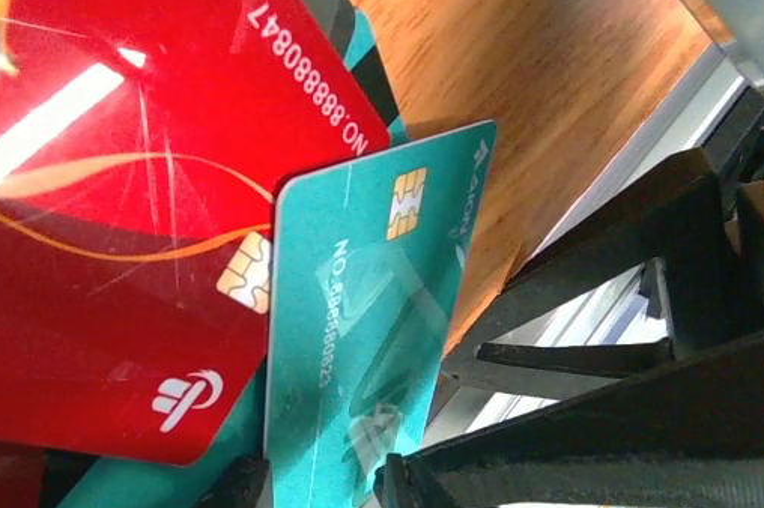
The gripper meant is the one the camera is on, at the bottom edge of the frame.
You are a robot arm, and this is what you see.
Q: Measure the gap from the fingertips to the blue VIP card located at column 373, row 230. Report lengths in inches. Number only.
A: 1.7
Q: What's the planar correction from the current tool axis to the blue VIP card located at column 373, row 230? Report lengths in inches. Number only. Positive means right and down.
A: [0.3, -1.6]
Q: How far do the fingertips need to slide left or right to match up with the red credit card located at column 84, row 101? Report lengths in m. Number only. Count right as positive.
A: -0.020
